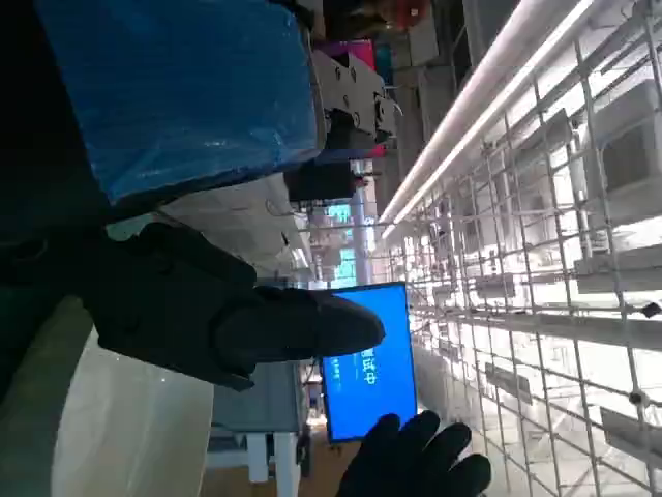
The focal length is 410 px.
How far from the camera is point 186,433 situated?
1.340ft

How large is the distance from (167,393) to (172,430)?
0.036 metres

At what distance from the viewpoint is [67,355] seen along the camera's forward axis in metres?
0.224

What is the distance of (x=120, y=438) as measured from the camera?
34.5cm

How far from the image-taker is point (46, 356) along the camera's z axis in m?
0.225

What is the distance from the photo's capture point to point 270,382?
1.079m

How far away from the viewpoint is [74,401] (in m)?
0.285

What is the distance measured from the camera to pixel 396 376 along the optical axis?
1415 millimetres

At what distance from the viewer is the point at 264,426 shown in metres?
1.064

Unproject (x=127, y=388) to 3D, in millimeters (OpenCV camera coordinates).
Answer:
(-182, 124, 364)

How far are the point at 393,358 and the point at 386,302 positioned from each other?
0.643ft

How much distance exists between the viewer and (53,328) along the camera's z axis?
0.241 meters

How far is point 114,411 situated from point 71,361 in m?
0.141

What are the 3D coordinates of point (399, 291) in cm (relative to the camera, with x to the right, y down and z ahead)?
(25.0, 14.4, 144.9)

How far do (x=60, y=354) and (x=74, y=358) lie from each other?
0.033 feet

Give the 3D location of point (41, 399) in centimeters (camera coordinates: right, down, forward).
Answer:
(-14.8, 7.6, 20.6)
